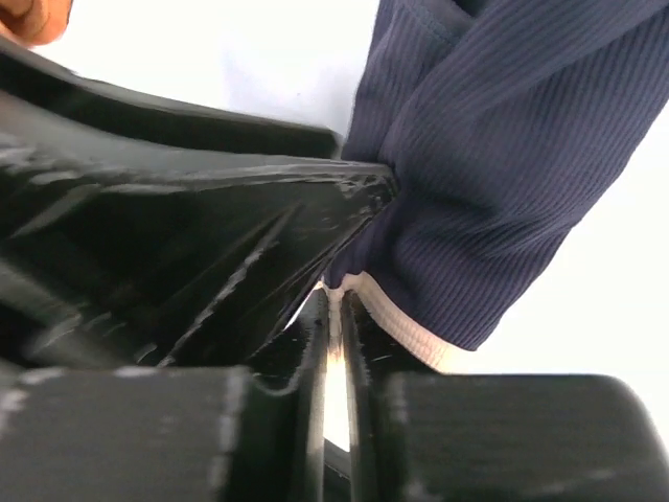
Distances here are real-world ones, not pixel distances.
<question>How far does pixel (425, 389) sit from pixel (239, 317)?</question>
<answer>approximately 2.8 in</answer>
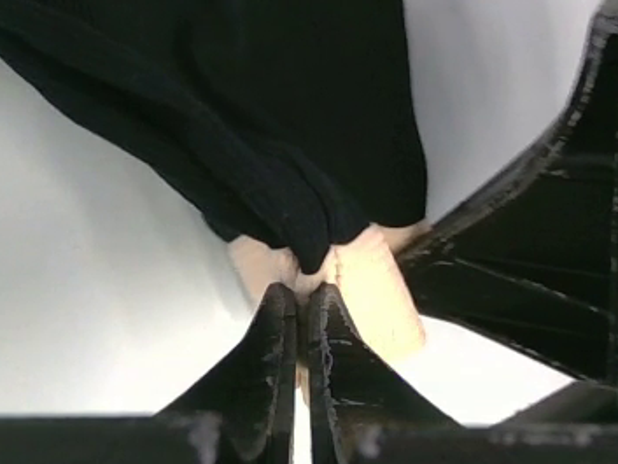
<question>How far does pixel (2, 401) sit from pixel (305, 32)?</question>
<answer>approximately 5.4 in</answer>
